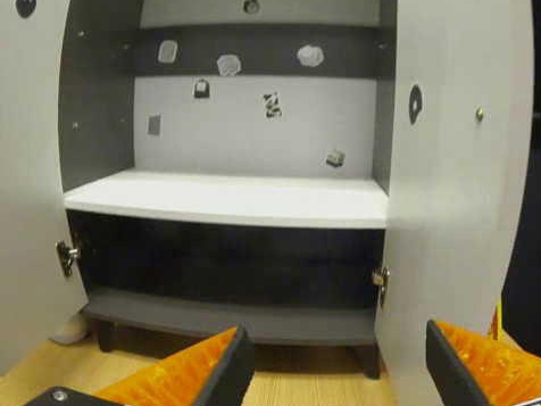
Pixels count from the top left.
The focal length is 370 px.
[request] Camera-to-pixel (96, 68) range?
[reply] 58.0 cm
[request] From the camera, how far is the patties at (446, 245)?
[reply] Not found
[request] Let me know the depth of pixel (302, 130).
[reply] 75.3 cm
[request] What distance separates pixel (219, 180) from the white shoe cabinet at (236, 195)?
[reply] 12.8 cm
